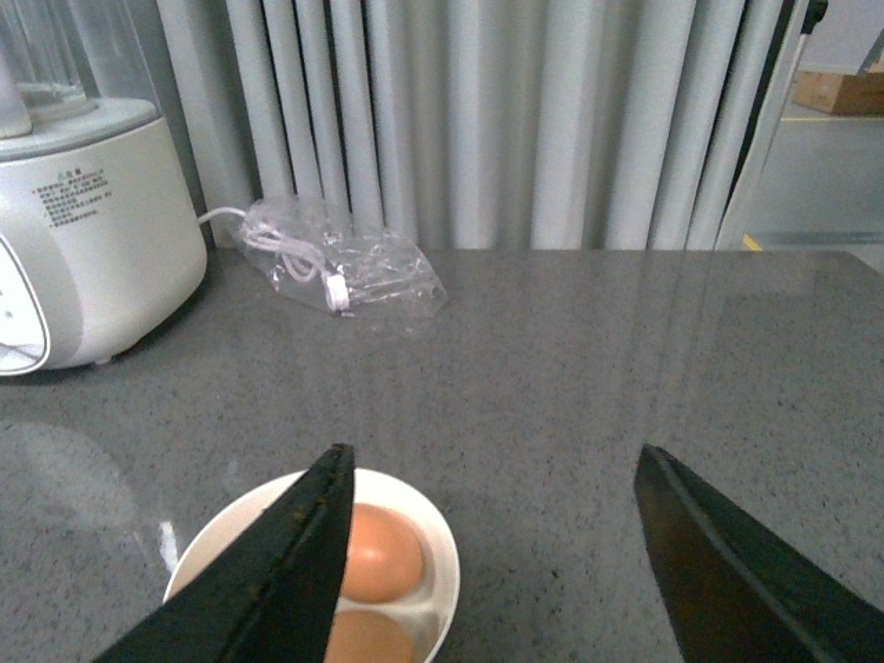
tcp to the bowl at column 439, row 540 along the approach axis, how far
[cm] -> 9 cm ahead.
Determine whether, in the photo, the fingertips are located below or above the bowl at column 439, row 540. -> In the photo, the fingertips are above the bowl at column 439, row 540.
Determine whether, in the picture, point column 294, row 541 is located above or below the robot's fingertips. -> In the picture, point column 294, row 541 is below the robot's fingertips.
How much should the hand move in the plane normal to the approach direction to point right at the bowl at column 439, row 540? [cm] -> It's 1 cm left and 13 cm down in the gripper's frame.
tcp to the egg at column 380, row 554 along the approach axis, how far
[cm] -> 8 cm ahead.
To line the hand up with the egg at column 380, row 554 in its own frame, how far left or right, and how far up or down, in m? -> In the gripper's frame, pointing the fingers straight at the egg at column 380, row 554 calls for a shift of 0.04 m left and 0.13 m down.
